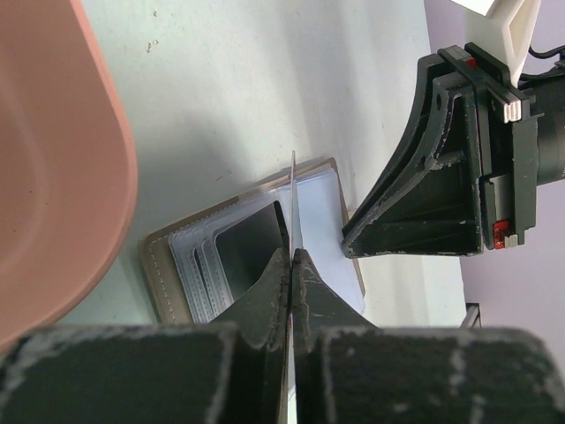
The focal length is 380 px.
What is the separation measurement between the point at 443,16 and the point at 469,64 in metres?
0.48

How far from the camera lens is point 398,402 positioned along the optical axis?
0.03m

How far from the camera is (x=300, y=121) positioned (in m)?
0.24

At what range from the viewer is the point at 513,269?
57.1 centimetres

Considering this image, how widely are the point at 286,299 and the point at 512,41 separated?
149 mm

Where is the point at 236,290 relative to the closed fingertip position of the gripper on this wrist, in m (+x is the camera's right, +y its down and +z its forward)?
(-0.023, 0.014, 0.007)

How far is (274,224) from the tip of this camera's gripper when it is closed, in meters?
0.04

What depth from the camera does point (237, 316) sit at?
0.08 metres

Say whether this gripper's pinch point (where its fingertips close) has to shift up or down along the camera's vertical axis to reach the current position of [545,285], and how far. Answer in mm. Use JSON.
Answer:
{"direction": "down", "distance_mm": 92}

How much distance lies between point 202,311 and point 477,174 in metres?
0.14

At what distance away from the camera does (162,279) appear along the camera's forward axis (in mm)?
143

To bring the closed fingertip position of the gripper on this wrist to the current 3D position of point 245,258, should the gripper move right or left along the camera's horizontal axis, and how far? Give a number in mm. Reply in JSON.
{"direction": "left", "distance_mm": 20}

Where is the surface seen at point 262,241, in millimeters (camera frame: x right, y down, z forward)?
(-9, 14, 175)

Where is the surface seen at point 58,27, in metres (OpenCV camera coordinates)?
(-0.051, -0.042, 0.088)

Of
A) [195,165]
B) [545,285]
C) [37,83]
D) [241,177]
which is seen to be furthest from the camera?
[545,285]

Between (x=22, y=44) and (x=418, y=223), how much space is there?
19.2 centimetres

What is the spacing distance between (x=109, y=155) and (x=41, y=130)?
2.8cm

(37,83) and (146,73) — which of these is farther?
(146,73)

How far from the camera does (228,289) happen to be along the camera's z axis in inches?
6.04

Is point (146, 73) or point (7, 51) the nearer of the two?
point (7, 51)

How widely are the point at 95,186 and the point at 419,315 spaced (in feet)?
1.17

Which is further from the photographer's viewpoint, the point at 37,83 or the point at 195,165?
the point at 195,165

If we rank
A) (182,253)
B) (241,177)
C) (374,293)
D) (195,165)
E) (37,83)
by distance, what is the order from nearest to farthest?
1. (37,83)
2. (182,253)
3. (195,165)
4. (241,177)
5. (374,293)

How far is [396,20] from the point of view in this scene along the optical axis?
1.371 feet

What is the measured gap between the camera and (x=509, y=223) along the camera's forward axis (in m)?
0.19

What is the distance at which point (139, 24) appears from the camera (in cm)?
15.2

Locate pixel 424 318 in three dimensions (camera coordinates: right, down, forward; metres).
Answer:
(0.149, 0.112, 0.392)
